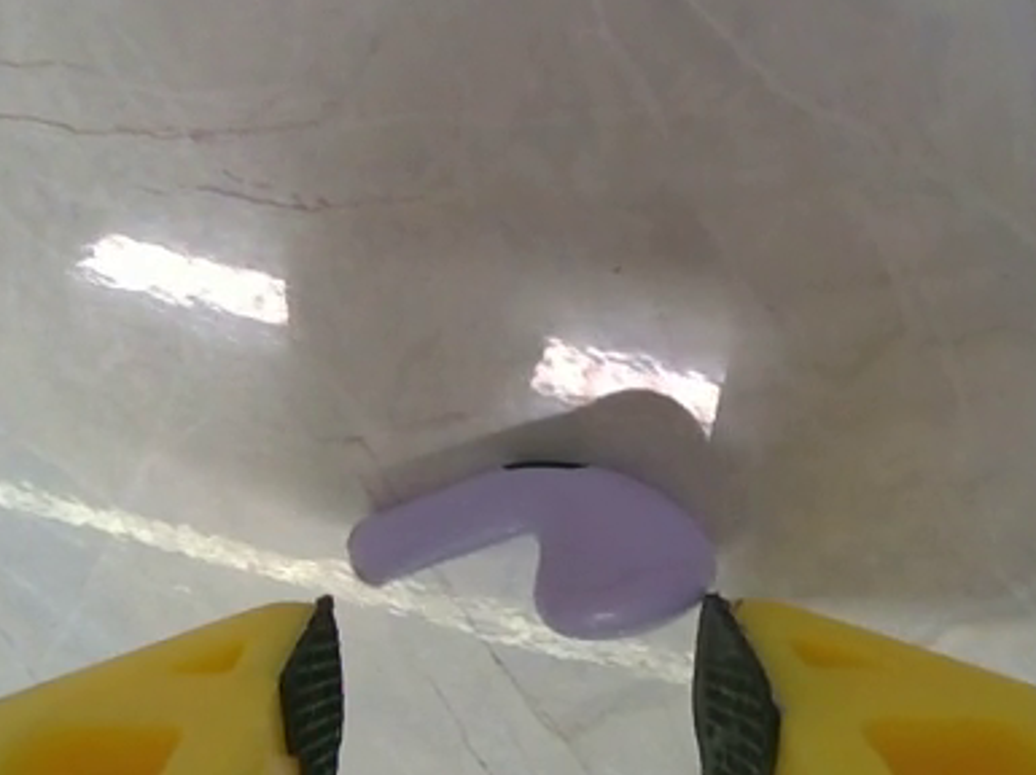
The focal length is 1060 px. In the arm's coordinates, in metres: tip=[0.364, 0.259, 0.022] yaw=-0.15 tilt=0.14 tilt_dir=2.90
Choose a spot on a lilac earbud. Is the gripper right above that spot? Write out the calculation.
Lilac earbud: at (552, 536)
Going straight down, the gripper lands at: (524, 603)
Offset right in the image: about 0.002 m
Offset up in the image: about 0.007 m
Image right, in the arm's axes = (cos(yaw), sin(yaw)) = (cos(-0.15), sin(-0.15)) = (0.989, -0.149)
Image up, in the arm's axes = (-sin(yaw), cos(yaw)) = (0.149, 0.989)
Move = offset right * image right + offset up * image up = 0.002 * (0.989, -0.149) + 0.007 * (0.149, 0.989) = (0.003, 0.007) m
Target = tip + move = (0.364, 0.259) + (0.003, 0.007) = (0.367, 0.266) m
Length of the move = sqrt(0.003^2 + 0.007^2) = 0.008 m
Lined up (within 0.02 m)? 0.008 < 0.02, so yes
